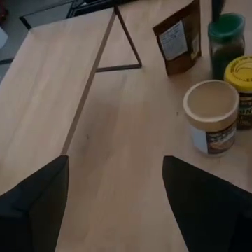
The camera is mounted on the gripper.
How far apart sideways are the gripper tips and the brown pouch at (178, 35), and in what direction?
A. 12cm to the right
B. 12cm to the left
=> A.
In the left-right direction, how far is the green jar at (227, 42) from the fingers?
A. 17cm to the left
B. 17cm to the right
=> B.
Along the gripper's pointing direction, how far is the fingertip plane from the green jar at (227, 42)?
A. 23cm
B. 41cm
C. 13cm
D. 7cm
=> A.
